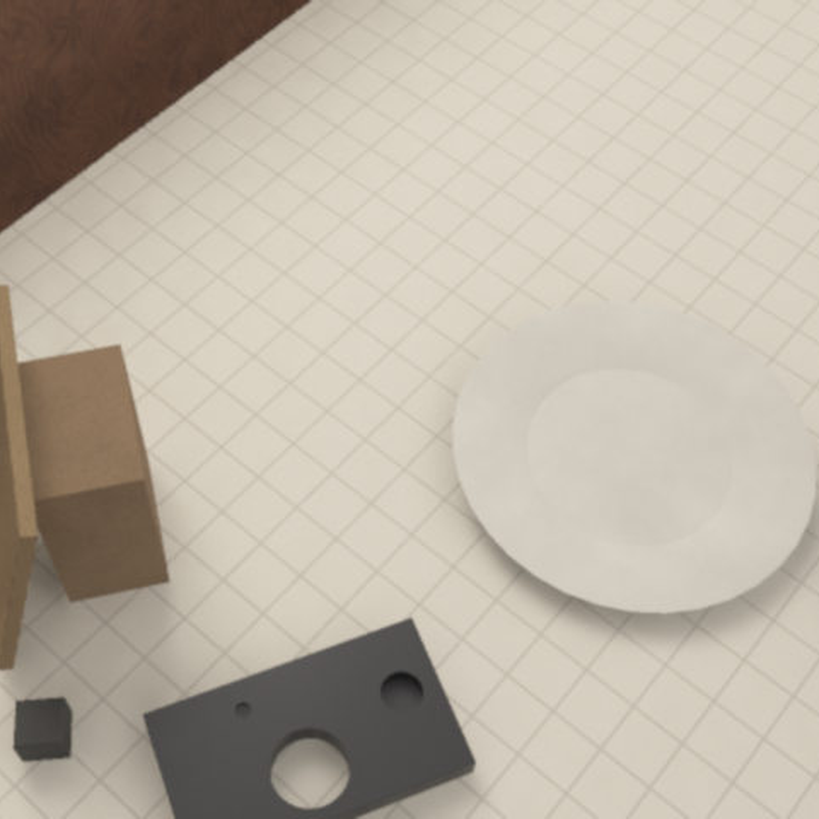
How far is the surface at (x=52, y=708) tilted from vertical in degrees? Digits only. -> 89
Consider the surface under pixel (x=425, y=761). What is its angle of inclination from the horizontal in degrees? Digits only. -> 0
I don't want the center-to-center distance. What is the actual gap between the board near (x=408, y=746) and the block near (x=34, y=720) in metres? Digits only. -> 0.04
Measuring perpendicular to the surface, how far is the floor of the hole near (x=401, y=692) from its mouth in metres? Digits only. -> 0.01
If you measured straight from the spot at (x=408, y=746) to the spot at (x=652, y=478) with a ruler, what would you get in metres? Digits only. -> 0.23
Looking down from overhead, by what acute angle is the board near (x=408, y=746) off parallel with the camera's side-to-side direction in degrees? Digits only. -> 23
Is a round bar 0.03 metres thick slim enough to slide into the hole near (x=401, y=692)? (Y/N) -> N
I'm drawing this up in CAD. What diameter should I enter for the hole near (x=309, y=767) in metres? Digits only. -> 0.04
